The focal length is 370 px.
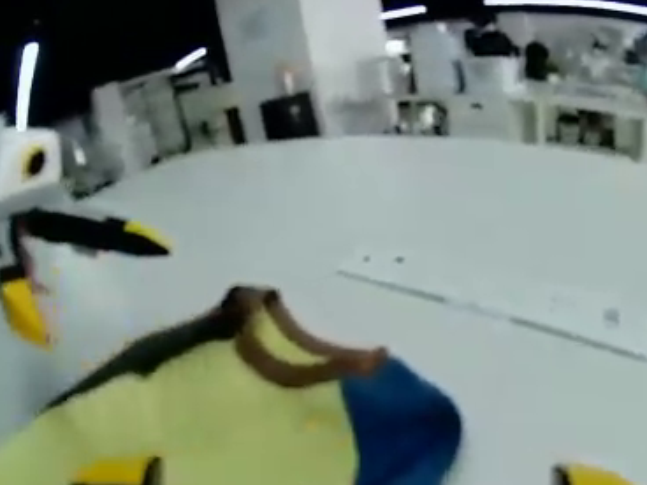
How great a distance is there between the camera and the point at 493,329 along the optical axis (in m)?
0.247

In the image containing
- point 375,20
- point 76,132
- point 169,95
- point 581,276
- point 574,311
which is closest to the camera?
point 574,311

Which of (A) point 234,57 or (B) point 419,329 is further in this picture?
(A) point 234,57

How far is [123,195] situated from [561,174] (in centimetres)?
125.9

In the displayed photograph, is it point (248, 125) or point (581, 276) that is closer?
point (581, 276)

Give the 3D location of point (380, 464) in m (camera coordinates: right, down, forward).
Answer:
(0.027, 0.110, 0.157)

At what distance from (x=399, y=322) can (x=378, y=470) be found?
138 mm

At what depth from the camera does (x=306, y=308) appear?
0.321 m

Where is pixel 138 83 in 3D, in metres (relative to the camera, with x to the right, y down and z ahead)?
(-3.113, -2.758, 5.238)

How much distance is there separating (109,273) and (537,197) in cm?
64.5

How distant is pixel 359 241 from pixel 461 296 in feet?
0.523

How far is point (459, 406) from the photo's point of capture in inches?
7.58

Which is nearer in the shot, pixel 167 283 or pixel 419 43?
pixel 167 283

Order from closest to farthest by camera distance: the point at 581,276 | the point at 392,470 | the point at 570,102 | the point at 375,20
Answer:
the point at 392,470, the point at 581,276, the point at 570,102, the point at 375,20

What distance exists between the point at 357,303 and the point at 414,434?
0.495 ft

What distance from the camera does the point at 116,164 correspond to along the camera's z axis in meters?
5.236

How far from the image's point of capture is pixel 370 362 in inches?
8.82

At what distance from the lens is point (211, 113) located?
555.7cm

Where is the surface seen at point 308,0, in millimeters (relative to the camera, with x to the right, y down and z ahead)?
(-141, -1806, 2308)

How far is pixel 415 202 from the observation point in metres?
0.500

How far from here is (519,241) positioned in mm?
352

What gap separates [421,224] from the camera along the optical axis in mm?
434

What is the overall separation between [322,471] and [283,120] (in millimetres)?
2590
